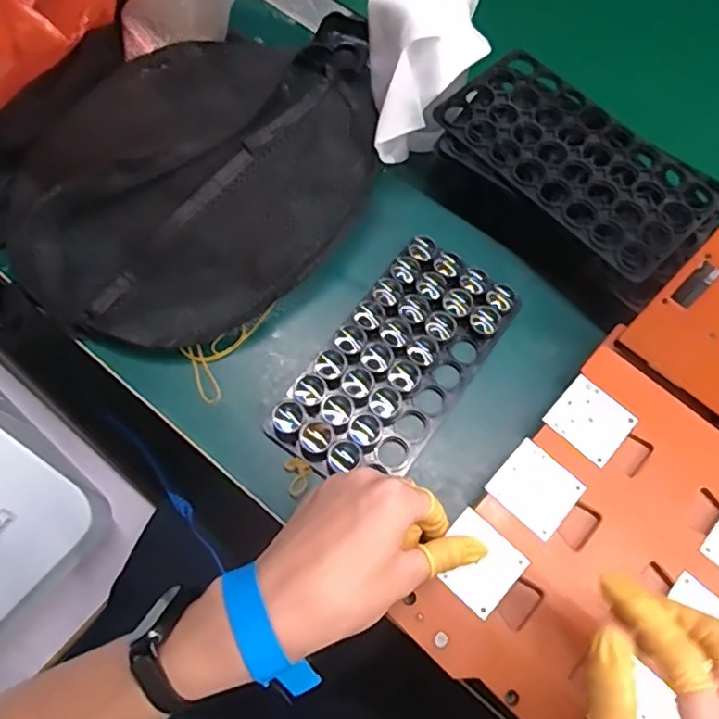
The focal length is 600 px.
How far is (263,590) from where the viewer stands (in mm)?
302

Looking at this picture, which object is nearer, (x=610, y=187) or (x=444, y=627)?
(x=444, y=627)

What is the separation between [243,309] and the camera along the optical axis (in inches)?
17.30

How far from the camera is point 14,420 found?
1.764 feet

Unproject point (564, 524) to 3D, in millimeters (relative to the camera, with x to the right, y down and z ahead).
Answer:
(127, 102, 368)

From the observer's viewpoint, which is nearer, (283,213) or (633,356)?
(633,356)

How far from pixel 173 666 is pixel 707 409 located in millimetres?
356

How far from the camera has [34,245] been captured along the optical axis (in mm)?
421

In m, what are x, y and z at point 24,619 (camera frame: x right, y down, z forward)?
(-0.297, 0.230, 0.536)

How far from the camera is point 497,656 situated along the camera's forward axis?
1.118 ft

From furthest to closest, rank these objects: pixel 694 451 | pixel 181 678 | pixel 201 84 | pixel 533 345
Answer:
pixel 201 84
pixel 533 345
pixel 694 451
pixel 181 678

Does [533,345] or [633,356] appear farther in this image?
[533,345]

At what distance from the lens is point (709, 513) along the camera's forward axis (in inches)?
14.62

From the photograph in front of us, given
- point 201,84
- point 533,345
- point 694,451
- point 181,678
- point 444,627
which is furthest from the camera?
point 201,84

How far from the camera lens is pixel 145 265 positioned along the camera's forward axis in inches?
17.27

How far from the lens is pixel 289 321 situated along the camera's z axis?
1.487 ft

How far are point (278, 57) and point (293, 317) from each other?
21.6 cm

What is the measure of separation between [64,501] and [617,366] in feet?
1.477

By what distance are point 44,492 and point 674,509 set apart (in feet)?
1.553

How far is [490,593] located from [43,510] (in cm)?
36.9

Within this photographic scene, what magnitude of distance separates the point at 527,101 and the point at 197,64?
0.270m

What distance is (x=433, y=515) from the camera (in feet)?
1.157

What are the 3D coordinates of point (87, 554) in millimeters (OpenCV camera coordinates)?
(-251, 180, 557)
